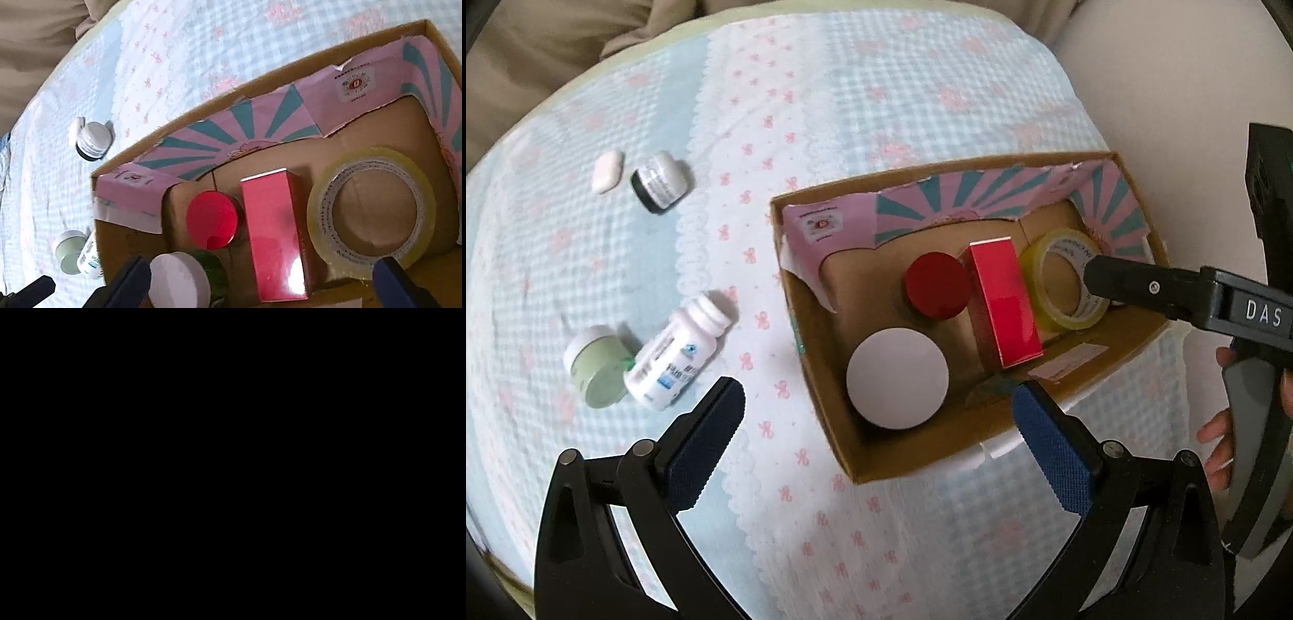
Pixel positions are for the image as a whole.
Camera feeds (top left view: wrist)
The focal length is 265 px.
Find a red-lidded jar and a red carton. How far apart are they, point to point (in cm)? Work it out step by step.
Red-lidded jar: at (211, 219), depth ≈ 22.3 cm
Red carton: at (273, 237), depth ≈ 20.0 cm
Offset across the image ≈ 5.3 cm
Depth offset = 22.3 - 20.0 = 2.3 cm
Total distance = √(offset across the image² + depth offset²) = √(5.3² + 2.3²) = 5.8 cm
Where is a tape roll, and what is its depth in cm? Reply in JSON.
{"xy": [371, 208], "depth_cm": 20.4}
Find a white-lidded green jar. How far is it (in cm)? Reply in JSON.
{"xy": [180, 292], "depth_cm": 20.9}
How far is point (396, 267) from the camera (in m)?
0.089
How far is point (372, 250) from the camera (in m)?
0.199
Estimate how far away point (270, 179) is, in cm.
20.7
